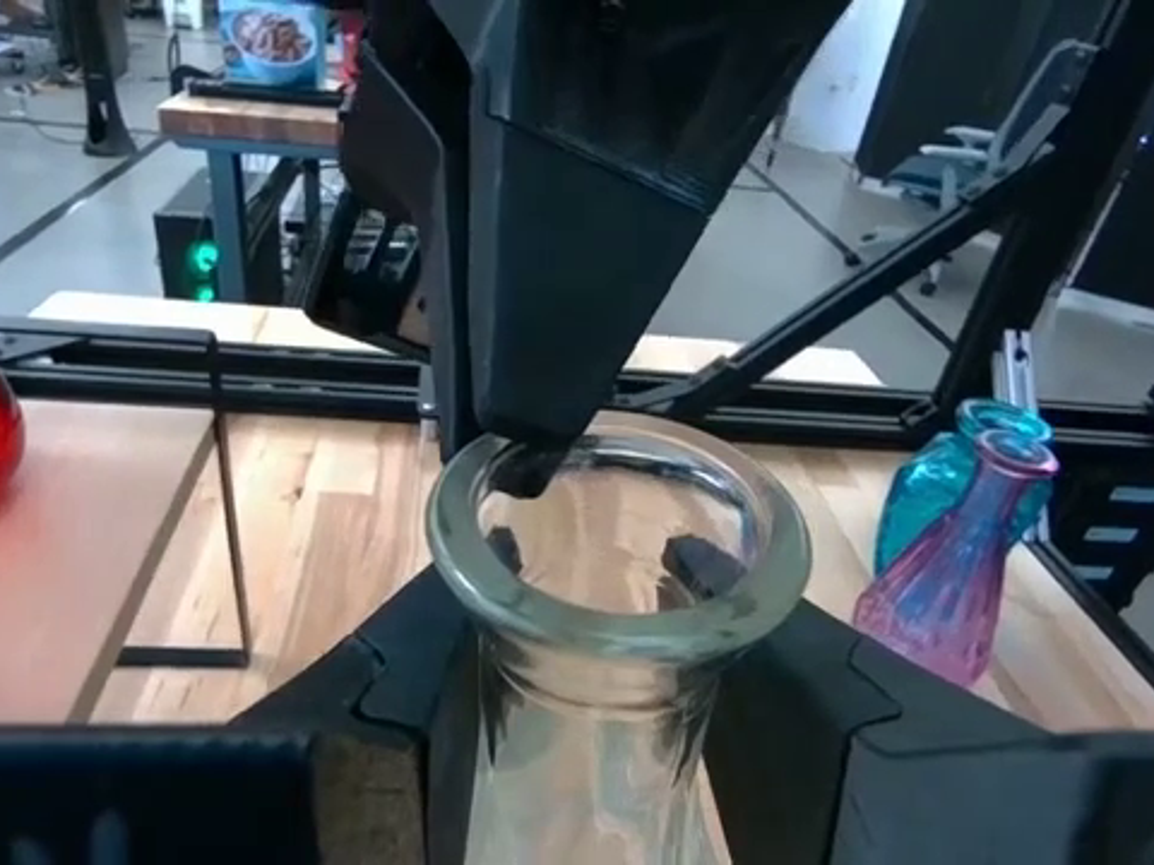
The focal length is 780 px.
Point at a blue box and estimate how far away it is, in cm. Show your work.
Pixel: (272, 68)
Endpoints: (224, 44), (325, 44)
Size in pixels = 325 - 224 = 101 px
Actual size: about 20.5 cm
Depth = focal length * actual size / size in pixels = 780 * 20.5 / 101 = 158.3 cm
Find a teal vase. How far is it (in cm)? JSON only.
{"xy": [931, 481], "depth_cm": 41.7}
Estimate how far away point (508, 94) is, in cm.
9.0
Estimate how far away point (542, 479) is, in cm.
9.5
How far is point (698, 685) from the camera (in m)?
0.07
